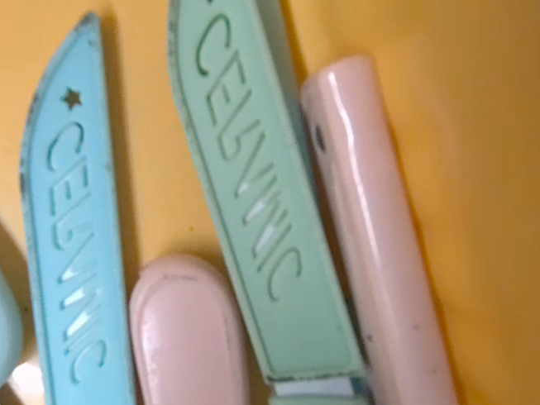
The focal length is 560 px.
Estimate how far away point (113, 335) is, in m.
0.111
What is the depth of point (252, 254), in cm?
10.2
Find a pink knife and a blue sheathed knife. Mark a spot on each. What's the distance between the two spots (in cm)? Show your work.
Pink knife: at (189, 345), depth ≈ 10.5 cm
Blue sheathed knife: at (68, 162), depth ≈ 10.7 cm
Difference across the image ≈ 4.0 cm
Depth difference = 10.7 - 10.5 = 0.2 cm
Distance = √(difference across the image² + depth difference²) = √(4.0² + 0.2²) = 4.0 cm
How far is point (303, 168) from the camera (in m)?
0.098
